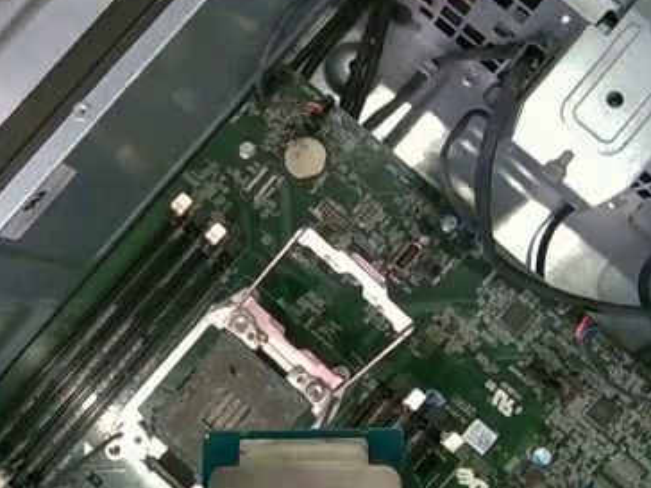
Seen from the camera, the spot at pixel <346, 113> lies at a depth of 340 millimetres.
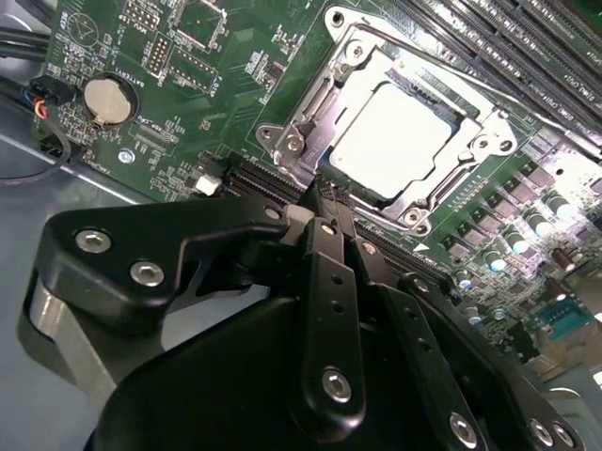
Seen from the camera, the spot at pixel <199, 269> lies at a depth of 94 millimetres.
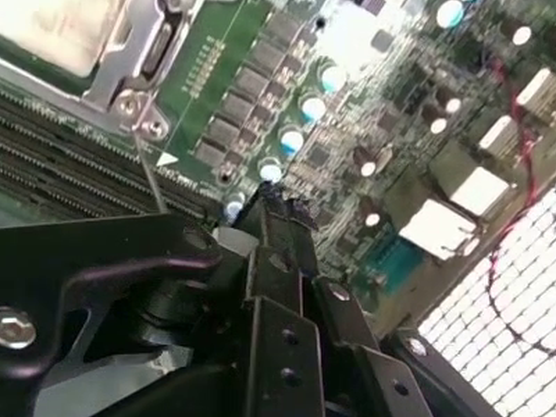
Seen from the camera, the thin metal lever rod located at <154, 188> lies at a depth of 211 millimetres.
